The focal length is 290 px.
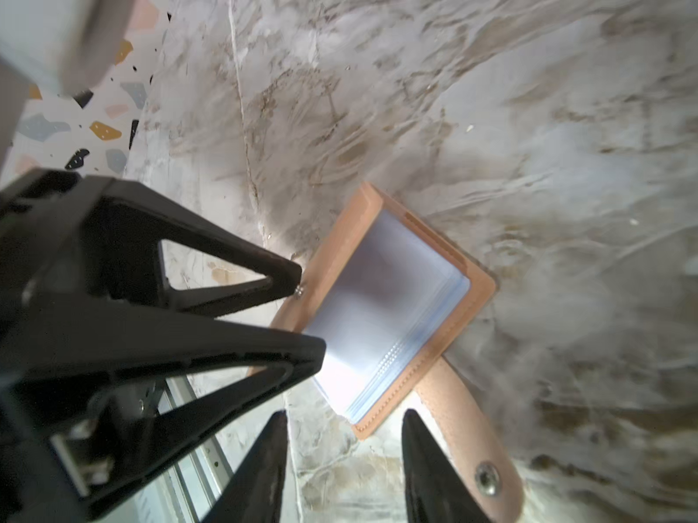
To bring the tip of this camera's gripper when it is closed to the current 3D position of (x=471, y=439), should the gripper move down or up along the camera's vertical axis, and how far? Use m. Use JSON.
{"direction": "down", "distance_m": 0.021}

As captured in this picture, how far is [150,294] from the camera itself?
122mm

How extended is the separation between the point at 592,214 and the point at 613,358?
0.165 feet

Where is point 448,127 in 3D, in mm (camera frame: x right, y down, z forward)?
(52, -65, 154)

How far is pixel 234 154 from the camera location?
277mm

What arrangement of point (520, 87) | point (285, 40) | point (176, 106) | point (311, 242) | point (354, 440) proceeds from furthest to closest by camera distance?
point (176, 106) → point (285, 40) → point (311, 242) → point (354, 440) → point (520, 87)

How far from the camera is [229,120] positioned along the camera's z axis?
29.1cm

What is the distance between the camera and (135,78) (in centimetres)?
48.5

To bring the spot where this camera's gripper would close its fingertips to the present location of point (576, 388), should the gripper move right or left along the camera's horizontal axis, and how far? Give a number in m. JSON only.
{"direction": "right", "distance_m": 0.086}

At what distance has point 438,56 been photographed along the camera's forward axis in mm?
163

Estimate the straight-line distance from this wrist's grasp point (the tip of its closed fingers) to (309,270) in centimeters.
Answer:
6.9

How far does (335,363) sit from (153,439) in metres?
0.084

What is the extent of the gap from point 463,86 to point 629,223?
0.309ft

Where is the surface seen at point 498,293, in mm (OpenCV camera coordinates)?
(66, 13, 131)

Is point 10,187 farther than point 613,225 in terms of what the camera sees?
No

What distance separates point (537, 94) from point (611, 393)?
0.383 feet

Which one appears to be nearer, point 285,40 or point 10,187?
point 10,187

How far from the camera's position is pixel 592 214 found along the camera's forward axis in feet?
0.378

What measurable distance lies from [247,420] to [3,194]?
0.188 meters

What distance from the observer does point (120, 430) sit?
0.262ft

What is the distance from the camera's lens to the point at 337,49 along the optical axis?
8.31 inches

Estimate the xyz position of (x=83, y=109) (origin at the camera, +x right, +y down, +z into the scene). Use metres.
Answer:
(-0.428, -0.229, 0.462)

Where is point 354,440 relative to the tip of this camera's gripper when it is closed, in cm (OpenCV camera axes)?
(0.4, 4.2, 6.7)

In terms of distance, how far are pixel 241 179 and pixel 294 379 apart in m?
0.207

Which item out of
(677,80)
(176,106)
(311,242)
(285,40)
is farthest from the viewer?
(176,106)

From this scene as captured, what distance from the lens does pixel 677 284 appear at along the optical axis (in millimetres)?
100

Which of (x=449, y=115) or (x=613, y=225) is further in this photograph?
(x=449, y=115)
